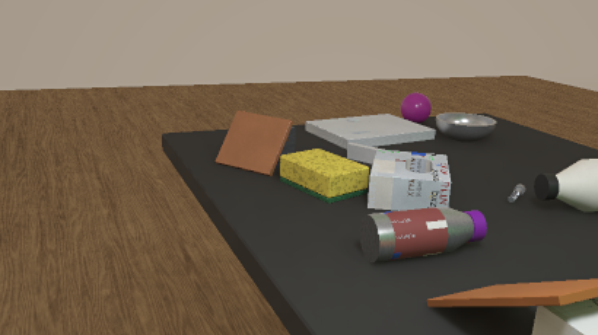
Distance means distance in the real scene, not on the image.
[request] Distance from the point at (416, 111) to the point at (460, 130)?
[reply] 13 centimetres.
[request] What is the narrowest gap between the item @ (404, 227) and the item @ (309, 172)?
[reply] 12 centimetres.
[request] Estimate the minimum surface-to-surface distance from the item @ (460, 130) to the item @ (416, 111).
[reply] 5 centimetres.
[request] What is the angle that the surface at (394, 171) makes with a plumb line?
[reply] 88°.
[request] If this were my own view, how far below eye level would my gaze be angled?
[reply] 18°.
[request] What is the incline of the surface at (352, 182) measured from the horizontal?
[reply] 89°.
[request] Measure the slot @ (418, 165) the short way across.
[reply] 3 centimetres.
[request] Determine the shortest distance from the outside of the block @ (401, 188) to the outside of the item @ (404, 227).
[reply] 7 centimetres.
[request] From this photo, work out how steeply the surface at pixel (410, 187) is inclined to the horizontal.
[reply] 89°.
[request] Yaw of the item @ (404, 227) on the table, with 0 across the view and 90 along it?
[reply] 18°.
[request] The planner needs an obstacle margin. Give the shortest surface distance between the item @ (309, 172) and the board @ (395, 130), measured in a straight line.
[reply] 13 centimetres.
